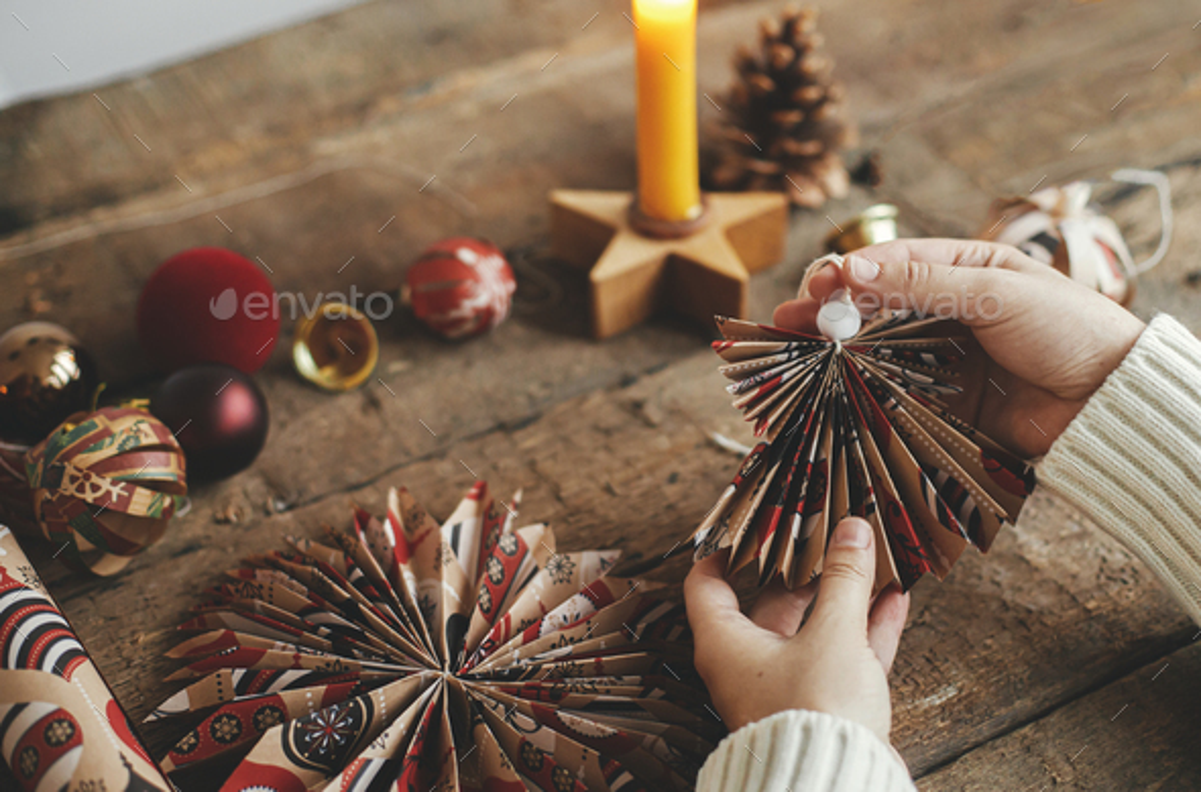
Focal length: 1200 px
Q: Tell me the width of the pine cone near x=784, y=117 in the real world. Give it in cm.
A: Something like 7.3 centimetres.
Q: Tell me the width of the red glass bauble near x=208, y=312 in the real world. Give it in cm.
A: Something like 6.3 centimetres.
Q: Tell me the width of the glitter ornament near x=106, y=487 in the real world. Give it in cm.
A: Something like 6.0 centimetres.
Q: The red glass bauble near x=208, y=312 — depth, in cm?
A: Somewhere near 54.6 centimetres.
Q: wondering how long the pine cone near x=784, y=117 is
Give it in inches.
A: Maybe 4.2 inches.
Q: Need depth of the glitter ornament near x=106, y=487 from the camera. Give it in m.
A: Roughly 0.471 metres from the viewpoint.
